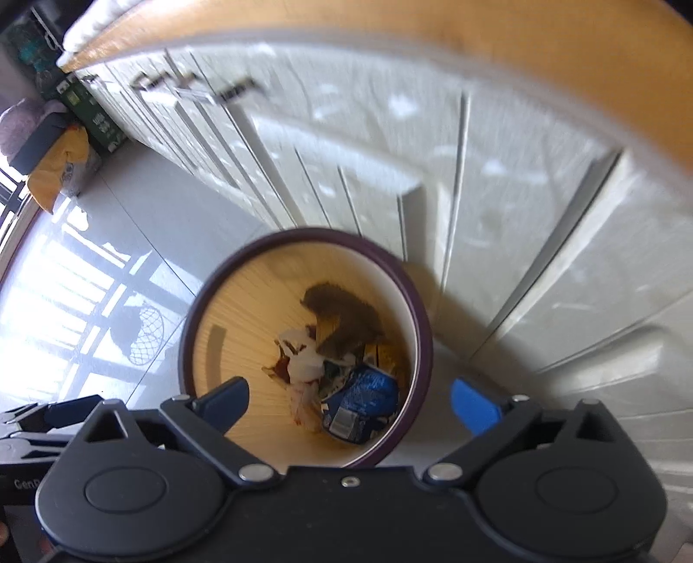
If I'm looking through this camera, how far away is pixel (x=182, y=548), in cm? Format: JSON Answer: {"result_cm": 3.3}
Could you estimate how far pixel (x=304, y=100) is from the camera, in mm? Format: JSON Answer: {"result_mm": 166}
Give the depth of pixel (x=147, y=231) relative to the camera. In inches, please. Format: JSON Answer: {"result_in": 29.6}
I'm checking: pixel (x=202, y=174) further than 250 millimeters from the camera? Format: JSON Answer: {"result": true}
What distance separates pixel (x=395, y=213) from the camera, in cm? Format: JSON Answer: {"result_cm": 22.1}
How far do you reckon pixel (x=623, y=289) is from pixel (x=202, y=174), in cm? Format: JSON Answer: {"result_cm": 71.4}
